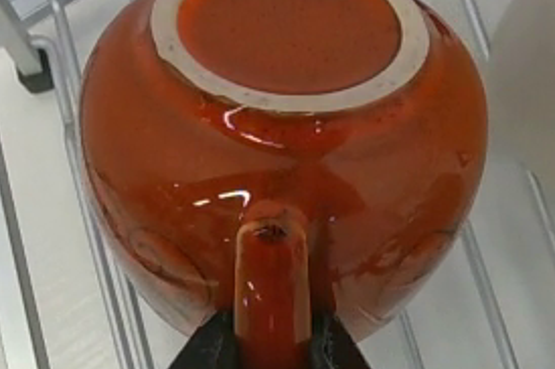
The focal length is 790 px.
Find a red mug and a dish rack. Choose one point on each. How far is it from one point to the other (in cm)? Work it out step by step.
Red mug: at (284, 122), depth ≈ 13.5 cm
Dish rack: at (549, 335), depth ≈ 25.5 cm
Gap in the image plane ≈ 10.2 cm
Depth gap = 25.5 − 13.5 = 12.0 cm
Straight-line distance = √(gap in the image plane² + depth gap²) = √(10.2² + 12.0²) = 15.7 cm
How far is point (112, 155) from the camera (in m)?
0.142
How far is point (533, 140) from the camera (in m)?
0.209
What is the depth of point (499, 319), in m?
0.248
